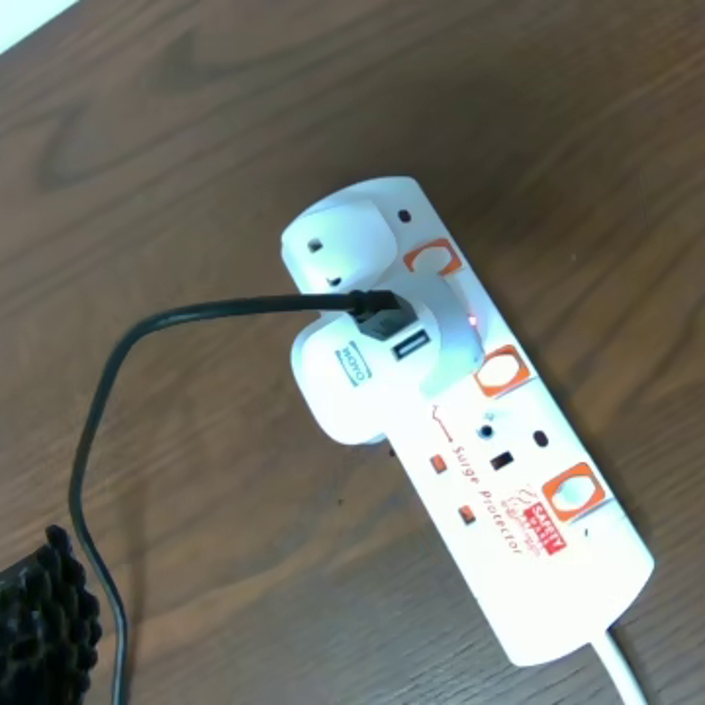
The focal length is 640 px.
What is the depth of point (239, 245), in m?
0.32
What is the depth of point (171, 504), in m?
0.30
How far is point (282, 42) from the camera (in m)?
0.33
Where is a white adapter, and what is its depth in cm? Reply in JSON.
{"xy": [423, 380], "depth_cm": 22.6}
